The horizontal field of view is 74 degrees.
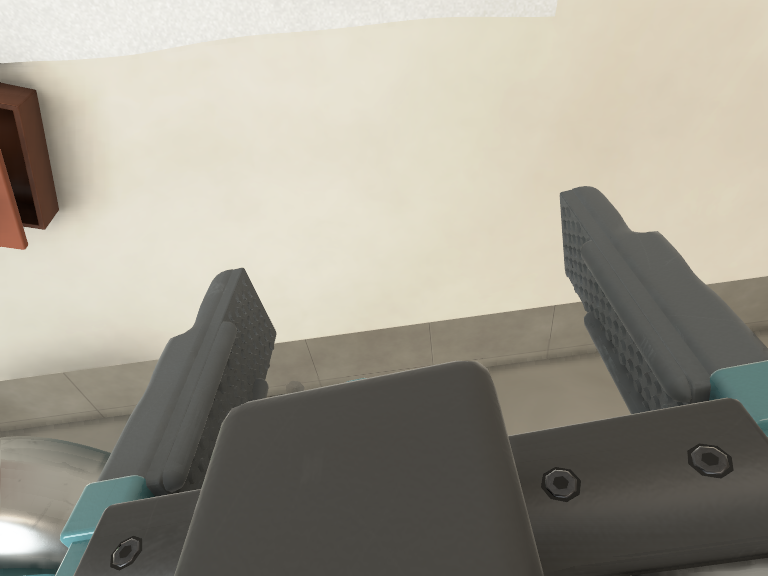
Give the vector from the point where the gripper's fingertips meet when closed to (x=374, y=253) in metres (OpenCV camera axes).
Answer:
(-0.015, -0.025, 0.307)

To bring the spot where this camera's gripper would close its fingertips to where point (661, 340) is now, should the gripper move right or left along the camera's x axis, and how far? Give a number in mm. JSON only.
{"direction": "right", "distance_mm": 43}

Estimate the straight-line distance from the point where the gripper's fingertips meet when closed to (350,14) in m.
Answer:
0.242

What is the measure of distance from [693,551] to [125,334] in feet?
1.789

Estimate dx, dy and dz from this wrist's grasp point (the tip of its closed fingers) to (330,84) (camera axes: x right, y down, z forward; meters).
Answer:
(-0.044, -0.137, 0.201)

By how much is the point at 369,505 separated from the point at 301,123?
14.39 inches

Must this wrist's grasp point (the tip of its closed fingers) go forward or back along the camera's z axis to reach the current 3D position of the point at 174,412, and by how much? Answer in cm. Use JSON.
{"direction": "back", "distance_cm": 4.8}

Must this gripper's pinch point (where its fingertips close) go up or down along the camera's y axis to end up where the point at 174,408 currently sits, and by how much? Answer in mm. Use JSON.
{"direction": "down", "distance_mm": 32}

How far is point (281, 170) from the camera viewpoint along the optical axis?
1.317ft

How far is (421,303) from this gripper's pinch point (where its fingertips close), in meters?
0.357

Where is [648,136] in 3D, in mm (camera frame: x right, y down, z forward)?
(209, -120, 403)

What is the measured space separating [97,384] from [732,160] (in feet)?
6.075

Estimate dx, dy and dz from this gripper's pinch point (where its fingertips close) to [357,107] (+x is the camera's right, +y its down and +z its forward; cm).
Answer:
(-2.6, -12.5, 21.3)

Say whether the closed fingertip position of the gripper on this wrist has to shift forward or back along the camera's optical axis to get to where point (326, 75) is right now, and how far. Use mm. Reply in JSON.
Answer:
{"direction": "forward", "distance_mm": 196}

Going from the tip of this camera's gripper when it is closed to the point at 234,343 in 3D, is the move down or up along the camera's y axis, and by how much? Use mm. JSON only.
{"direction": "down", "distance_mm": 21}

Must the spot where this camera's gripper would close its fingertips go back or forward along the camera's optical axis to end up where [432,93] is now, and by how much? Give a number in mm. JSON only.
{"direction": "forward", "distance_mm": 210}

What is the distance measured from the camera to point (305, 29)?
332 millimetres

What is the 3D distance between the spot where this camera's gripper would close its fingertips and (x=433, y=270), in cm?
32.9

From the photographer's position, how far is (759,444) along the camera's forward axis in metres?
0.062

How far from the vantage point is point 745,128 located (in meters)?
0.405
